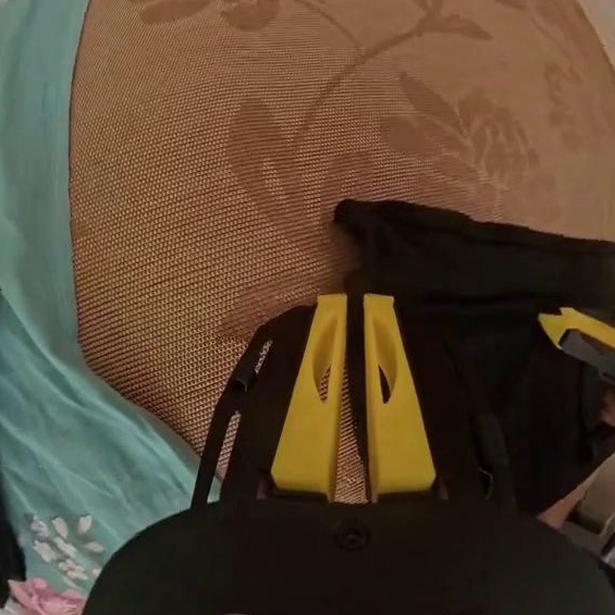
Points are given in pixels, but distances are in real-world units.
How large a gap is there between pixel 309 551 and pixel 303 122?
10.62 inches

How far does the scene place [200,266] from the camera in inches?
8.37

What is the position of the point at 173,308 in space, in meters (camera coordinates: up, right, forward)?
(-0.001, -0.094, 0.208)

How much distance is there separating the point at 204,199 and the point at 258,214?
0.137ft

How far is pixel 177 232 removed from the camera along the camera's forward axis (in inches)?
8.21

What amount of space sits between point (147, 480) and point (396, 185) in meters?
0.314

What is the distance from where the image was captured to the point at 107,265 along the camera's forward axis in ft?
0.644

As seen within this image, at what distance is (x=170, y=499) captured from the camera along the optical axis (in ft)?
0.658

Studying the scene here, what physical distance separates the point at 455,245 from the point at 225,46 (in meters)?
0.278

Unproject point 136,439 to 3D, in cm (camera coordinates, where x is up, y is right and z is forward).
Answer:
(-9.2, -12.5, 19.4)

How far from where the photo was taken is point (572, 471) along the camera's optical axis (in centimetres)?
32.6

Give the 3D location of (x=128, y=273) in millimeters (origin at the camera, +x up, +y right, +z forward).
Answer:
(23, -127, 200)

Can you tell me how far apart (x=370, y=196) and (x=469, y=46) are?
29.0 centimetres

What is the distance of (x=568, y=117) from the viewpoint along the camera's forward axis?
329mm

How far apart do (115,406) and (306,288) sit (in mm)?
162

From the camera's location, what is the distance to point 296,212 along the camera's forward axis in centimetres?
23.0

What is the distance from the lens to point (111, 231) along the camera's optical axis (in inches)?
7.74

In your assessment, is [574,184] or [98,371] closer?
[98,371]

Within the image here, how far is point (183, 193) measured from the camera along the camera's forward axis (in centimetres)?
20.9

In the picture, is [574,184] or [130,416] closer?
[130,416]

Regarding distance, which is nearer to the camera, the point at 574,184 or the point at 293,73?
the point at 293,73
